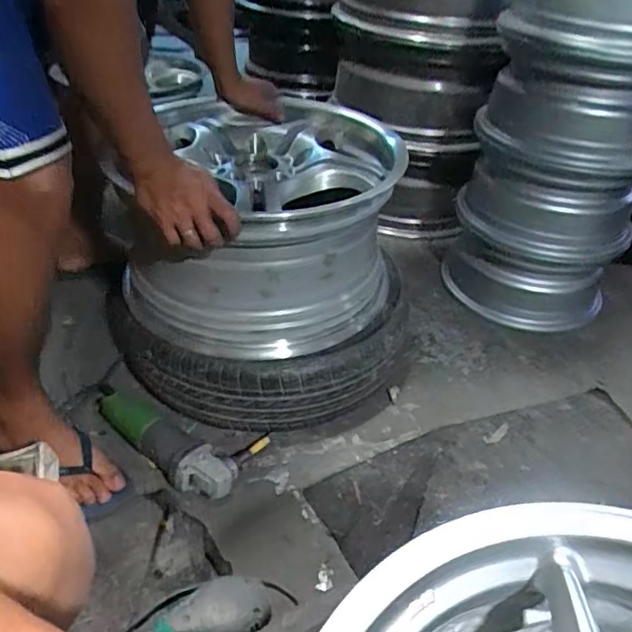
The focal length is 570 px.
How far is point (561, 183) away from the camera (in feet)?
3.318

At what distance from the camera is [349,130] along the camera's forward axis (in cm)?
102.9

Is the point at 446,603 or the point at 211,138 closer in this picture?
the point at 446,603

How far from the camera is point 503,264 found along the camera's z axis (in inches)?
46.67

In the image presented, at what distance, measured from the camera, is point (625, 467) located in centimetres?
94.1

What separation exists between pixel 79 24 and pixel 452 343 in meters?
0.849

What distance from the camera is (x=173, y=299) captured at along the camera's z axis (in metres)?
0.880

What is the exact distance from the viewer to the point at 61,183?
56.9cm

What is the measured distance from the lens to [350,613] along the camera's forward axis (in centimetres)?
40.2

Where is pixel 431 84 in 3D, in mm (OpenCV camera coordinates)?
(247, -494, 1220)

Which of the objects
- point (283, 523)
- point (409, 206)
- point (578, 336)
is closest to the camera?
point (283, 523)

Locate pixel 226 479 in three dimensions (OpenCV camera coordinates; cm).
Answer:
(-12.9, 23.5, 82.2)

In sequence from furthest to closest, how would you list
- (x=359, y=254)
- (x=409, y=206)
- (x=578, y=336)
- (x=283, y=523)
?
(x=409, y=206) > (x=578, y=336) > (x=359, y=254) > (x=283, y=523)

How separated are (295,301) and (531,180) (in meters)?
0.501

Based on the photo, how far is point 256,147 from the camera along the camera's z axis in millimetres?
1014

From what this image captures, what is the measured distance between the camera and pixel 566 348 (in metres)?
1.125

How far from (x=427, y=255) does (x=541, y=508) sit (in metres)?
1.006

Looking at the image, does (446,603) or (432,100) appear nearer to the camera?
(446,603)

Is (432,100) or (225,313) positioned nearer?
(225,313)

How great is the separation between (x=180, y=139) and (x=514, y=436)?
79.1cm

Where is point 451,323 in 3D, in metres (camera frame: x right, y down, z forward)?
(0.283, 0.016, 1.193)

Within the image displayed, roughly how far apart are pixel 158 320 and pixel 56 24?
18.36 inches

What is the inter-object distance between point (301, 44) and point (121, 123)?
2.556ft
